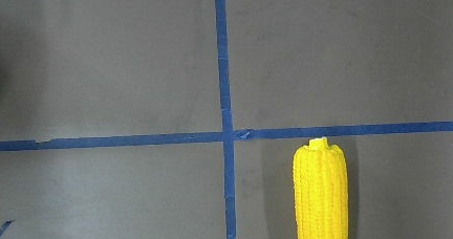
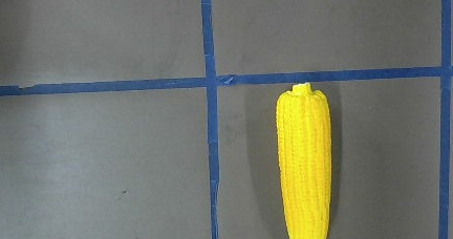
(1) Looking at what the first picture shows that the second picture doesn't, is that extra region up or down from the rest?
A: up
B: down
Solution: A
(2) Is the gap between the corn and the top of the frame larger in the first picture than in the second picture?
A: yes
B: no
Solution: A
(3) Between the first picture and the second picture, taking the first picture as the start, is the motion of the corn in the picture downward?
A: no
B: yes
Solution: A
